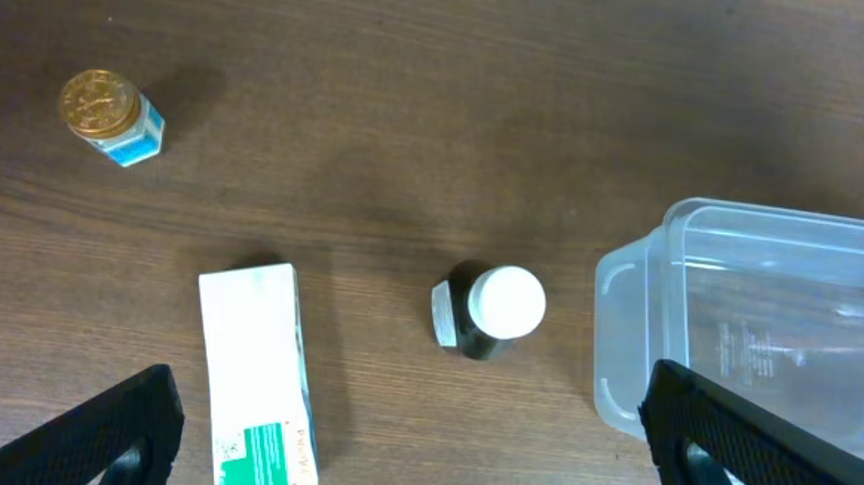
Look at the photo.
How far sideways must you move the gripper to be aligned with the small gold-capped jar? No need to be exact. -> left: 7 inches
Left or right: where is the dark bottle relative to the jaws? -> right
would 9 inches of forward travel leave the gripper short of the dark bottle
Yes or no? -> no
What is the remaining forward travel for the fingers to reach the small gold-capped jar? No need to be exact. -> 7 inches
